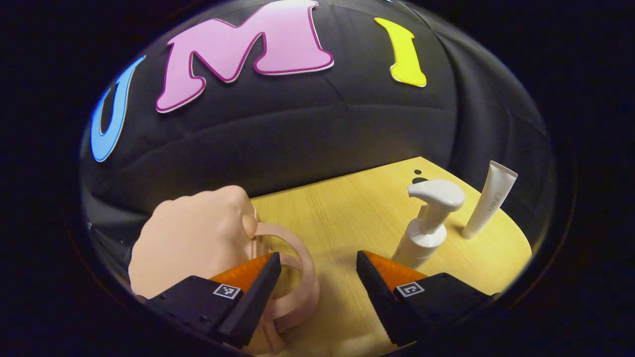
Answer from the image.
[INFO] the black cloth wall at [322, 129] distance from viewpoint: 0.35 m.
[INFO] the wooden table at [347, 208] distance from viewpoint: 0.37 m.
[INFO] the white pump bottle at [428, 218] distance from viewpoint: 0.13 m.
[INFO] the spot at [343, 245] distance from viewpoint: 0.28 m.
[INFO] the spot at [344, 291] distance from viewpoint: 0.20 m.
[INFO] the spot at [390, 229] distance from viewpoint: 0.29 m.
